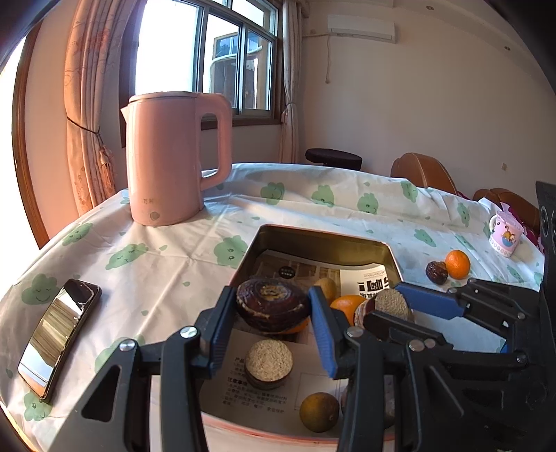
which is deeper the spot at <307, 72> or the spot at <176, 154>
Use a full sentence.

Of the pair the spot at <307, 72> and the spot at <176, 154>, the one farther out is the spot at <307, 72>.

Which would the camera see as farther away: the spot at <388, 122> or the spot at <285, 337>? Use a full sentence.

Given the spot at <388, 122> and the spot at <285, 337>, the farther one from the lens is the spot at <388, 122>.

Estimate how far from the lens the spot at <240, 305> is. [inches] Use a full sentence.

The distance between the lens and the spot at <240, 305> is 4.2 in.

